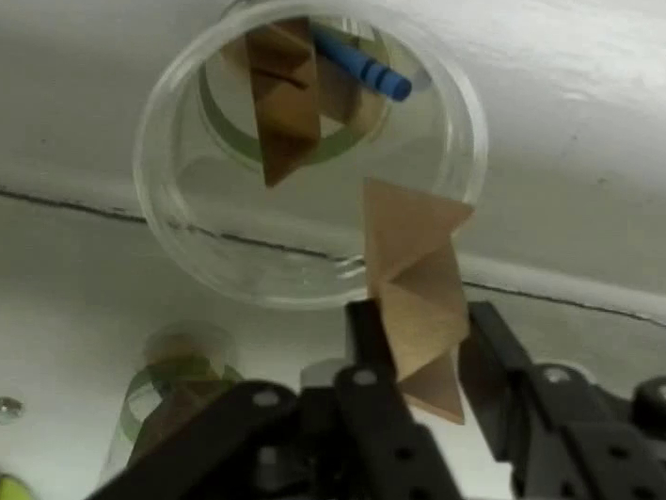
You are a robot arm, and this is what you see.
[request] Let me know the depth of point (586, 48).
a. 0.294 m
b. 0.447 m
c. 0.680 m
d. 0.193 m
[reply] a.
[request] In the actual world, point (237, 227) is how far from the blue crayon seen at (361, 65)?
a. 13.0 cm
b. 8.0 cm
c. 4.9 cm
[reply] a.
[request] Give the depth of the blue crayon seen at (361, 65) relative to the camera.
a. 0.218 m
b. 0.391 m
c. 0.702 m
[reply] a.
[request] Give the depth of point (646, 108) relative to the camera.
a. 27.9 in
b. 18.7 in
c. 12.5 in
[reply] c.
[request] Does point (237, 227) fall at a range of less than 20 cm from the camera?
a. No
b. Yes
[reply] a.
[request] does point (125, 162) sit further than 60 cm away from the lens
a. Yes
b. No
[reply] b.
